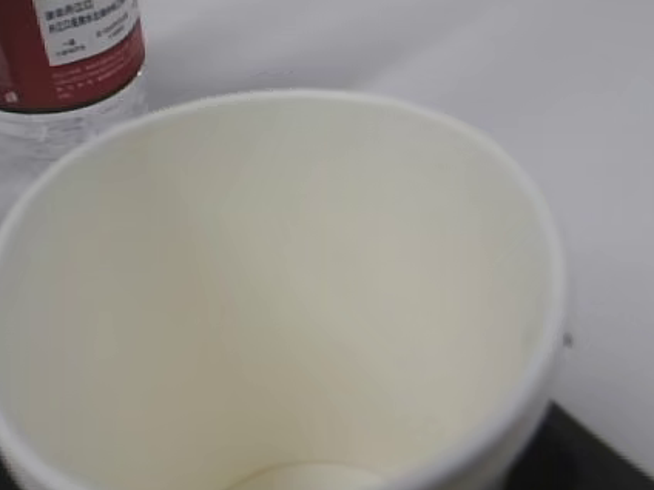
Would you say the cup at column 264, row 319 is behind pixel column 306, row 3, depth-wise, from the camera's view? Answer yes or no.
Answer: no
